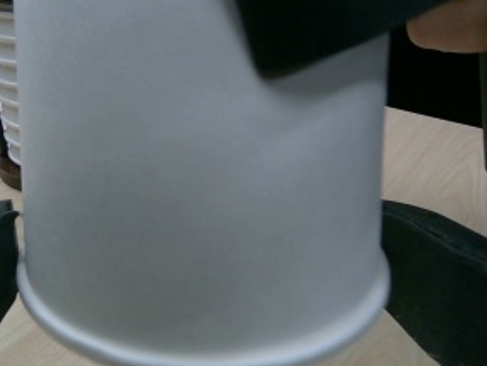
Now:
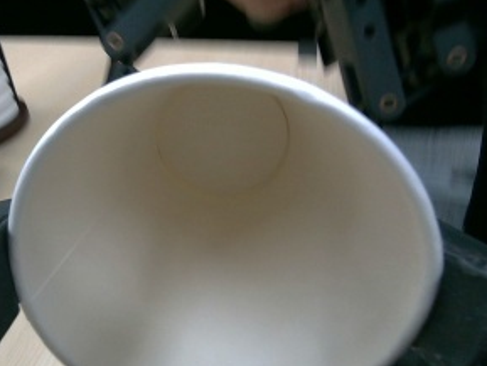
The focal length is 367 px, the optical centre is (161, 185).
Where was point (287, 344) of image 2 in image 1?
out of view
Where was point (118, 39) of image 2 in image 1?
moved
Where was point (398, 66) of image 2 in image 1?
moved
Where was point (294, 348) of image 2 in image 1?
out of view
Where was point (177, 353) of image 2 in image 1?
out of view
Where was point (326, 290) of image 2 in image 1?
out of view
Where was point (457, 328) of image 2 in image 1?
on the gripper
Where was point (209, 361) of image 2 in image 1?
out of view
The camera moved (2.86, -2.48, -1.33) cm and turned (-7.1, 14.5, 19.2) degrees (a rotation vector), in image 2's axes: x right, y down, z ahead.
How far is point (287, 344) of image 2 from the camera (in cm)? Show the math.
Same point in image 1: out of view, so can't triangulate
Depth ≈ 7.8 cm
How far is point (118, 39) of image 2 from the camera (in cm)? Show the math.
Same point in image 1: it moved, so can't triangulate
Depth ≈ 13.0 cm
